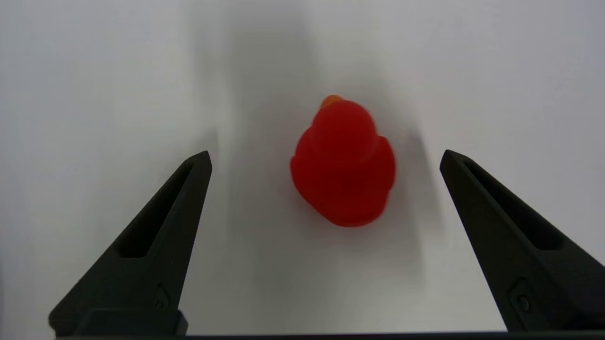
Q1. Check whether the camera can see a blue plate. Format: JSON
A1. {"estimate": false}

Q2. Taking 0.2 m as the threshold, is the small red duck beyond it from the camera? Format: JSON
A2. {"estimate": false}

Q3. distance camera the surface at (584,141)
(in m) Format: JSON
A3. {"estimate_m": 0.158}

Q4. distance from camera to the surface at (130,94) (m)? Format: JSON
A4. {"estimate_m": 0.160}

